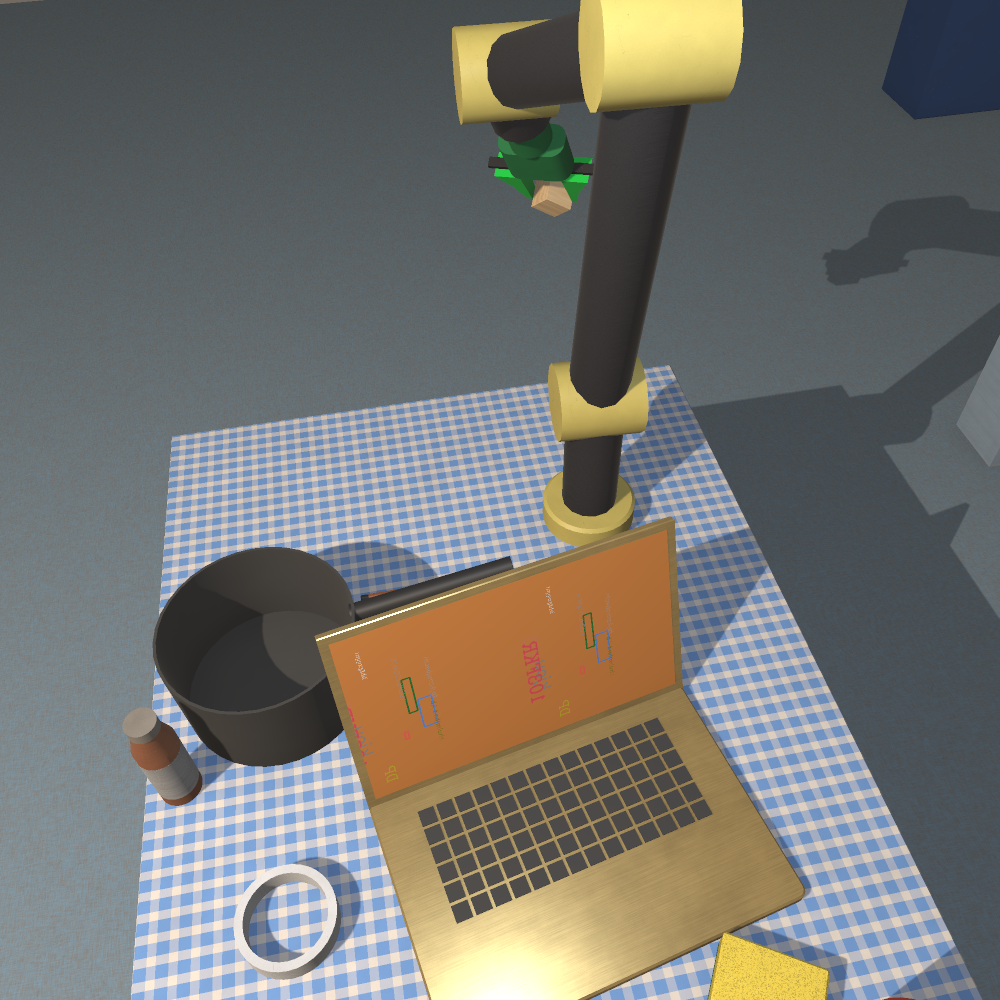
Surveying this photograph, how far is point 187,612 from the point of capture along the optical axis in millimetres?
960

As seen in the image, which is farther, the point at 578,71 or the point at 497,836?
the point at 497,836

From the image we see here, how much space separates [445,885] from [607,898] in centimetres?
14.9

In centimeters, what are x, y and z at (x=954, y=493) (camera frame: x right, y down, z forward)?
(102.3, -1.5, 203.4)

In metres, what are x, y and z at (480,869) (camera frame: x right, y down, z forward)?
(-0.018, 0.344, 0.842)

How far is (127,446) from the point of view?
7.190ft

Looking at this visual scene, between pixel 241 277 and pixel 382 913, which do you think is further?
pixel 241 277

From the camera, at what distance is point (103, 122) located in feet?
10.944

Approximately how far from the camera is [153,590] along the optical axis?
6.236ft

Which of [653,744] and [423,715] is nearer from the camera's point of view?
[423,715]

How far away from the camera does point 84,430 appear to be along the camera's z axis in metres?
2.232

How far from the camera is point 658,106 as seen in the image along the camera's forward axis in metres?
0.642

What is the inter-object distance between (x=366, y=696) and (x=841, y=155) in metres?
2.906

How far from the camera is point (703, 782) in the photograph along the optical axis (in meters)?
0.893

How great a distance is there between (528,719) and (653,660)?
0.143 meters

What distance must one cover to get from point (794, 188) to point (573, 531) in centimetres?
228.1

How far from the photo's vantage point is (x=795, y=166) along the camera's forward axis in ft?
9.893
